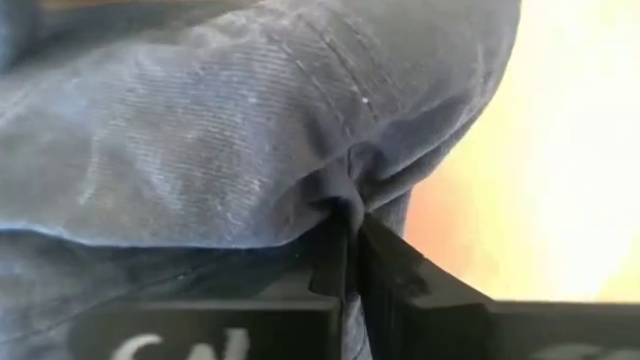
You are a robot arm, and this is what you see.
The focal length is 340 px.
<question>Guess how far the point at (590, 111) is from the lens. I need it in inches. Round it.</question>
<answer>roughly 4 in</answer>
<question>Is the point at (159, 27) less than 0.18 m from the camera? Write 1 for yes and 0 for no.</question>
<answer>1</answer>
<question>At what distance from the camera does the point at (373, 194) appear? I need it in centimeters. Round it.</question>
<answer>roughly 11 cm</answer>
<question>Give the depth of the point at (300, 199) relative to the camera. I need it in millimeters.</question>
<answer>roughly 91 mm</answer>
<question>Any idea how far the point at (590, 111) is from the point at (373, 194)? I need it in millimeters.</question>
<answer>roughly 79 mm</answer>
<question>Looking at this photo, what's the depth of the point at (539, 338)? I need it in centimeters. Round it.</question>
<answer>roughly 4 cm</answer>
